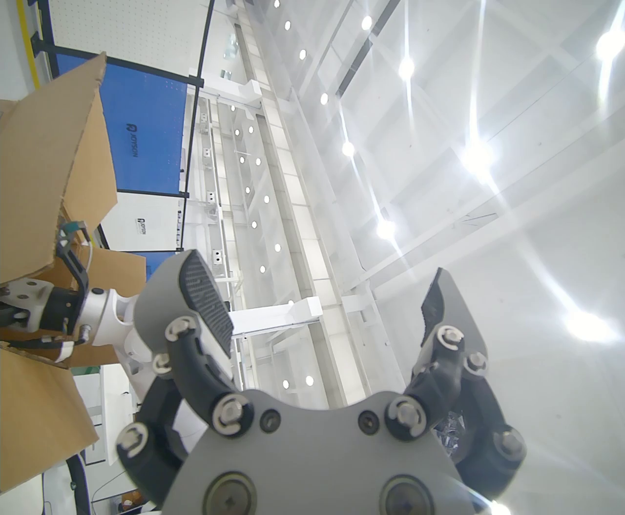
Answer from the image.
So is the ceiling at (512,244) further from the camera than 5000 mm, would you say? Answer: no
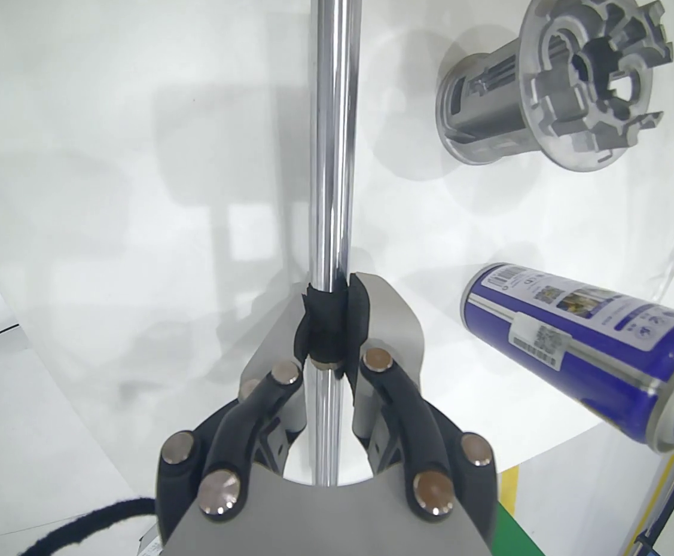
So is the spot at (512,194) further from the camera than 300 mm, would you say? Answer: no
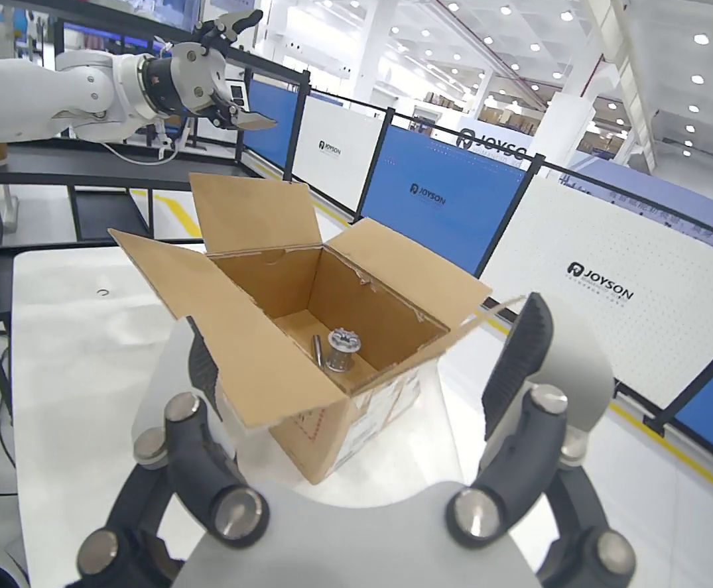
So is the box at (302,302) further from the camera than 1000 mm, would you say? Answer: no
